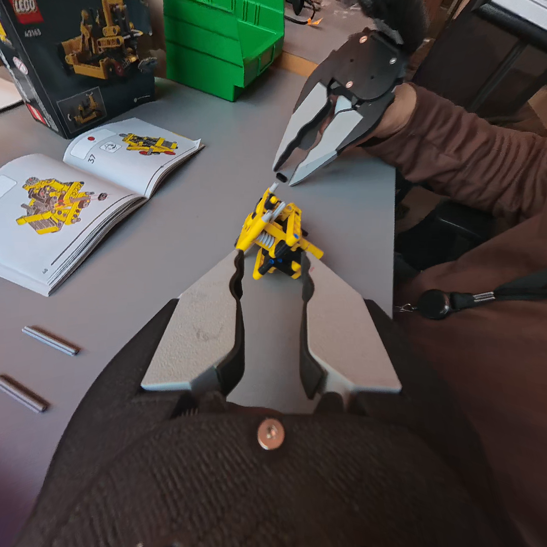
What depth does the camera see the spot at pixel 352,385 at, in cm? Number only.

6.3

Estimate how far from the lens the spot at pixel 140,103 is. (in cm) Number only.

32.0

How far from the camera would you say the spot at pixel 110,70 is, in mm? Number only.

263

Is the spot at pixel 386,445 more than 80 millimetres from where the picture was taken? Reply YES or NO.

NO.

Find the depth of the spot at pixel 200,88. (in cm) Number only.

36.9

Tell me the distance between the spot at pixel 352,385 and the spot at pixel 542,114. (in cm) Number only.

537.8

